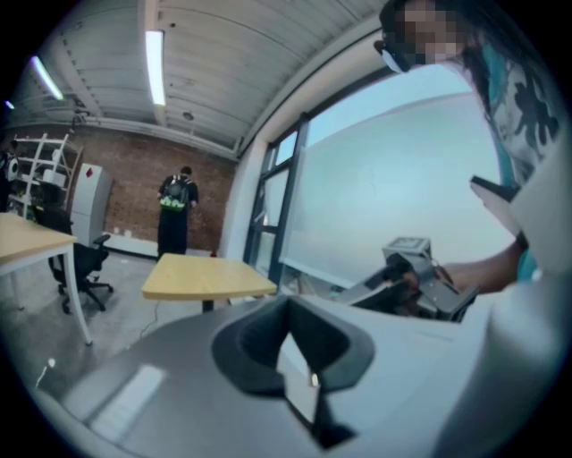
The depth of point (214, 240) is 269.3 cm.
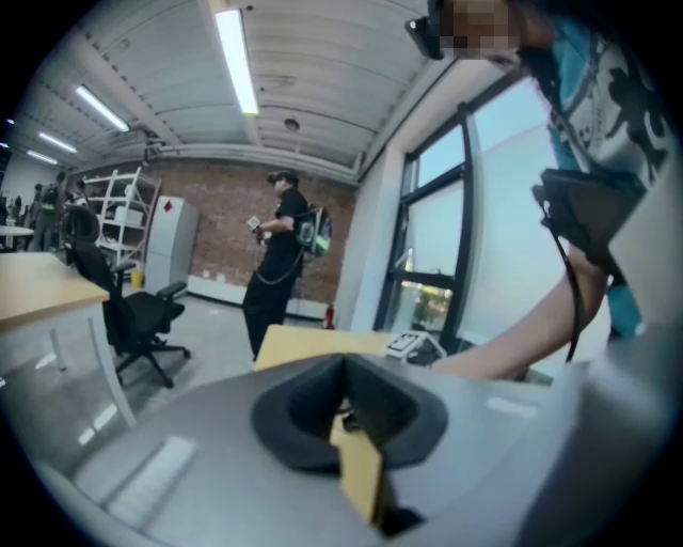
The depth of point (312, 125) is 179.3 cm.
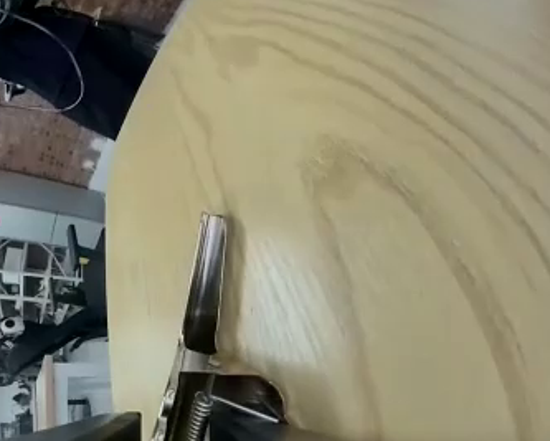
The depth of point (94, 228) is 237.6 cm.
